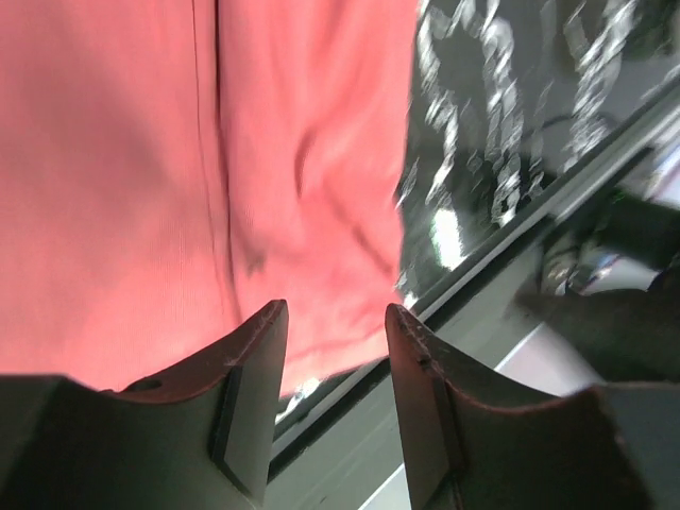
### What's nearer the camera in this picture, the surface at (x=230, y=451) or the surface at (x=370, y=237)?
the surface at (x=230, y=451)

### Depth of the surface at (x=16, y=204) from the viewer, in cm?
12.3 centimetres

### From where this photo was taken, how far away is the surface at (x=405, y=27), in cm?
18.1 centimetres

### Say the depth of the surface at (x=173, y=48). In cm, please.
12.7 centimetres

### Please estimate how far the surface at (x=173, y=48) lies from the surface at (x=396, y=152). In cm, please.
10.7 centimetres

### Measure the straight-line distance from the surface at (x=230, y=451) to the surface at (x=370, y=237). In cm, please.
13.9 centimetres

